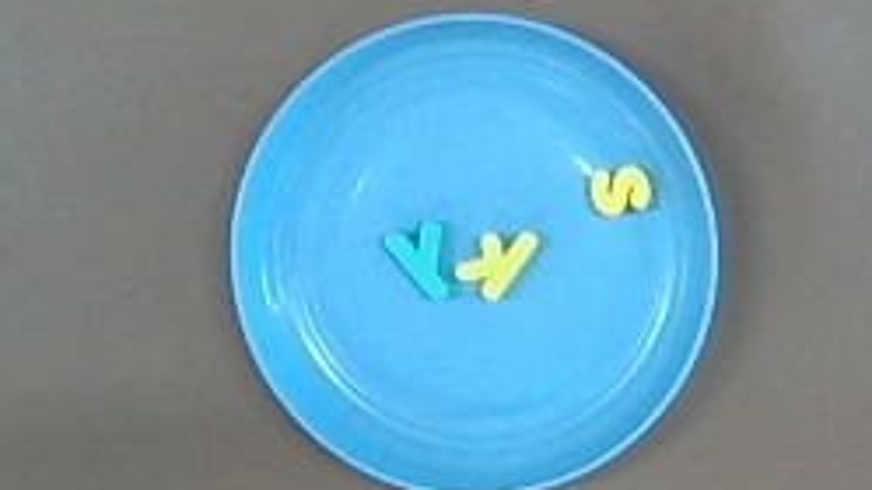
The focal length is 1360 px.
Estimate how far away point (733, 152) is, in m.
0.570
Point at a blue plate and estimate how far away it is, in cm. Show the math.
Pixel: (474, 127)
Opposite edges: (232, 255), (716, 255)
Size in pixels = 716 - 232 = 484 px
Physical size ≈ 19.6 cm
Distance from the camera = focal length * physical size / size in pixels = 1360 * 19.6 / 484 = 55.1 cm
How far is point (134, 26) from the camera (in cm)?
56.1
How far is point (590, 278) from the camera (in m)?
0.571
